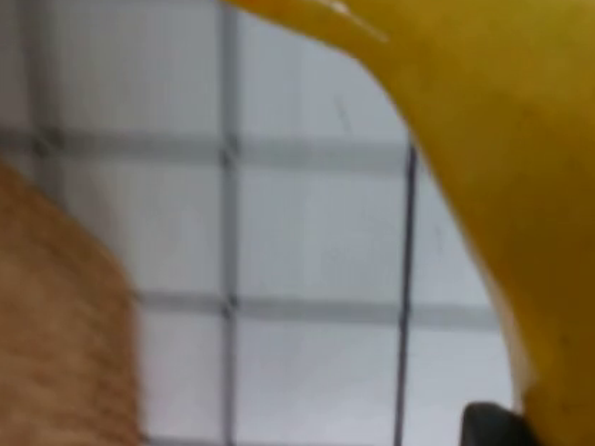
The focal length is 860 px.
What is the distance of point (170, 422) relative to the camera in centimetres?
27.7

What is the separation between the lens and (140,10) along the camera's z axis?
260mm

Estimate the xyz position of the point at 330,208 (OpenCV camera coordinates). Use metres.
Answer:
(0.010, -0.004, 0.268)

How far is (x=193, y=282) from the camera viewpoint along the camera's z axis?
0.889 feet

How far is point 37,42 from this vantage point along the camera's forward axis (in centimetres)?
26.3

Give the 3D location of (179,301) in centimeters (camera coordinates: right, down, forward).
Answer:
(-3.7, 2.5, 27.2)

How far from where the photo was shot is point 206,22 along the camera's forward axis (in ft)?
0.858

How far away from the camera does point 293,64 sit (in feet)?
0.866

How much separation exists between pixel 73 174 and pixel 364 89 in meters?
0.093

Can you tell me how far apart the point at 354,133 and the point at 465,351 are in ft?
0.255

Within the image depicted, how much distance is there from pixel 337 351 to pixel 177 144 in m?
0.082

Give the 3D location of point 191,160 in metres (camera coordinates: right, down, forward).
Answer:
(-0.032, -0.019, 0.266)

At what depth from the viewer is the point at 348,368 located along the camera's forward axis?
0.901 feet

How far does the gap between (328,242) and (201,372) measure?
58 millimetres

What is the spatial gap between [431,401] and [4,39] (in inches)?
6.83

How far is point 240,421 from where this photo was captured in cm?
27.6

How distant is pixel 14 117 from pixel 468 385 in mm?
164

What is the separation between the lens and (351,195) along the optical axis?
268 millimetres
